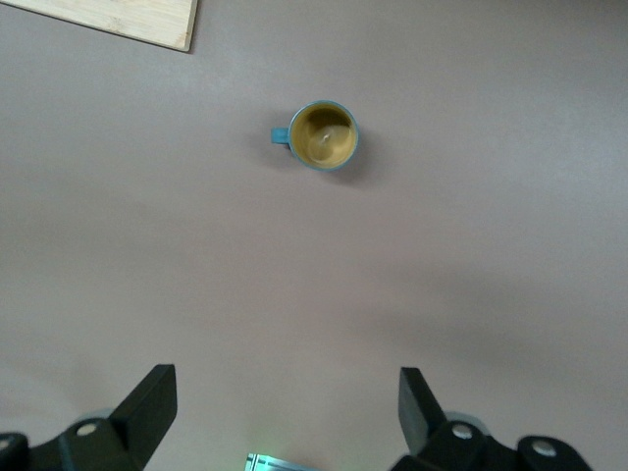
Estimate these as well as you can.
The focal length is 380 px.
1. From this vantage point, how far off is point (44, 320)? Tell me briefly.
Point (44, 320) sits about 63.8 cm away.
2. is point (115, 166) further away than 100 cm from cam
no
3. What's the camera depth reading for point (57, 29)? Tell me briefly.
Close to 53.3 cm.
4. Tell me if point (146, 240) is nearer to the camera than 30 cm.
no
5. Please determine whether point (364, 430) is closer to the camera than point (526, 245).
no
